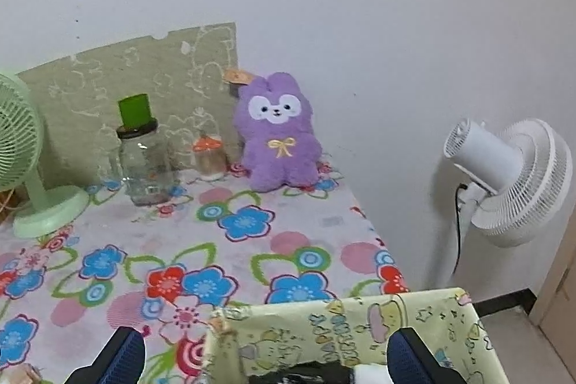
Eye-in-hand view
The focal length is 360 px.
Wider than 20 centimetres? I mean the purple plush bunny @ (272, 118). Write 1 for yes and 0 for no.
0
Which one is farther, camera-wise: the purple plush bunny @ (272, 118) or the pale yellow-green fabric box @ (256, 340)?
the purple plush bunny
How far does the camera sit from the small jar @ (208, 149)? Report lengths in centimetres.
around 59.5 centimetres
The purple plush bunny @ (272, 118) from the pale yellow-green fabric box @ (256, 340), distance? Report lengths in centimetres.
around 41.6 centimetres
